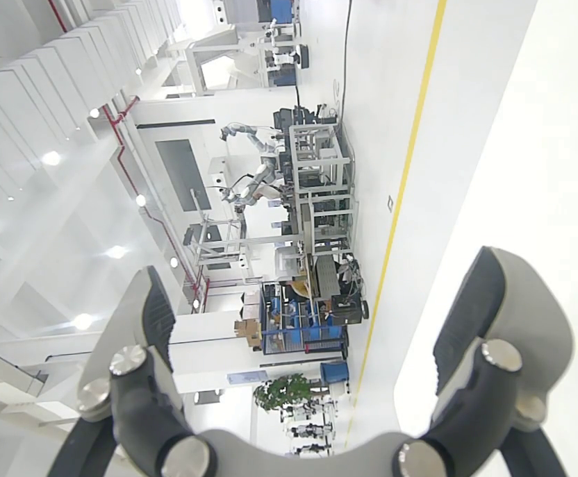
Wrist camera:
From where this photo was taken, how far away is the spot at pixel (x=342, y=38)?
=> roughly 12.7 feet
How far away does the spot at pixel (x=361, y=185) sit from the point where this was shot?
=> roughly 12.1 feet
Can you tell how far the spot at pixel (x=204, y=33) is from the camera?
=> roughly 20.8 feet
